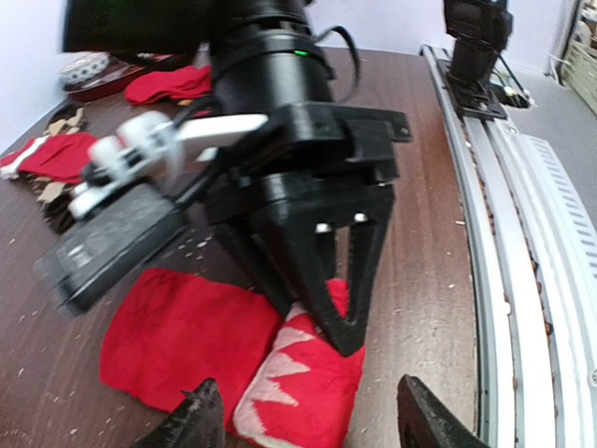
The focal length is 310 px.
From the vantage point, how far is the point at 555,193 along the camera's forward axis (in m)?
0.230

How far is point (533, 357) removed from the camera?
144 millimetres

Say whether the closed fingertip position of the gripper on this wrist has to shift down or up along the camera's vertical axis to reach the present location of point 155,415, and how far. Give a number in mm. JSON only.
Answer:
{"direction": "down", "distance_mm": 46}

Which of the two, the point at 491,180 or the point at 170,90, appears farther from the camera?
the point at 170,90

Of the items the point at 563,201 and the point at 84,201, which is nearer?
the point at 84,201

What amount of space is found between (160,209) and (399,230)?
0.544 ft

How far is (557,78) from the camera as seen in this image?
0.438m

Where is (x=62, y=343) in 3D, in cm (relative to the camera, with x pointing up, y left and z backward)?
(-7.5, 16.6, -16.0)

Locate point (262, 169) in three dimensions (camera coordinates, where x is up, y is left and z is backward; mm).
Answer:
(24, 17, -116)

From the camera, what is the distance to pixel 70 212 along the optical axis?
0.231 m

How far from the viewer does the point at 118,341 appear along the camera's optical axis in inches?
6.21

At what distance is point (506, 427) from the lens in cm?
12.1

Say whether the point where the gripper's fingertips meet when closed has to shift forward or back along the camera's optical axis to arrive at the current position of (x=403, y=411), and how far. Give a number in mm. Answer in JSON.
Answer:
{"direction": "back", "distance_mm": 17}

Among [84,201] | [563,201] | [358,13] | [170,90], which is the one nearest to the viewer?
[84,201]

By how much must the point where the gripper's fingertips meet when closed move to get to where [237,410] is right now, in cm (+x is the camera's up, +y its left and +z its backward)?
(-1.9, 2.9, -1.7)

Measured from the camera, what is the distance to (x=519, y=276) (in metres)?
0.182

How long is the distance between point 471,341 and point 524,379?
42 millimetres

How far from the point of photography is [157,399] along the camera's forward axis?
0.135 metres

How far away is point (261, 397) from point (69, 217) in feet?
0.803

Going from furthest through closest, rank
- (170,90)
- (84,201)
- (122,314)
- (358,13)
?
(358,13) > (170,90) > (122,314) > (84,201)

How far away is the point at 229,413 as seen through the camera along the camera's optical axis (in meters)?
0.130

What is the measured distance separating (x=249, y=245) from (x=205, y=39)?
101mm

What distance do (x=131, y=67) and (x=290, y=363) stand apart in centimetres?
69.0

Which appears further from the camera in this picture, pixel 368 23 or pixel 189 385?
pixel 368 23

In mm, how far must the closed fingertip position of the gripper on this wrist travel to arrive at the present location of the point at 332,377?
29

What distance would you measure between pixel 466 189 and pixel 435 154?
5.1cm

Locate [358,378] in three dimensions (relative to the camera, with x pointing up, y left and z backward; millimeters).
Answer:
(-67, -24, -133)
